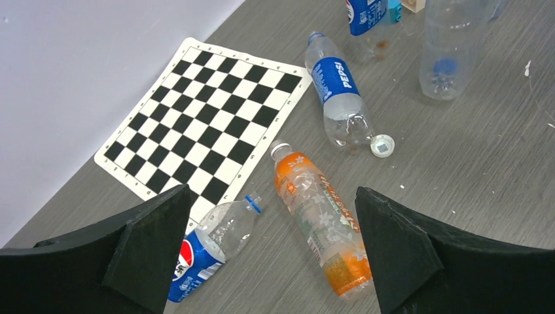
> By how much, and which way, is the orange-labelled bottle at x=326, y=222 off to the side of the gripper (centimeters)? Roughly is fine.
Right 6 cm
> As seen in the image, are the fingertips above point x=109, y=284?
Yes
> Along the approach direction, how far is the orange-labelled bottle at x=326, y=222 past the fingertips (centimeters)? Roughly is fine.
6 cm
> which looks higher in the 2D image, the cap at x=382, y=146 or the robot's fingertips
The cap at x=382, y=146
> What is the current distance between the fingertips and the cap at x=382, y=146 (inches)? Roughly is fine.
11 in
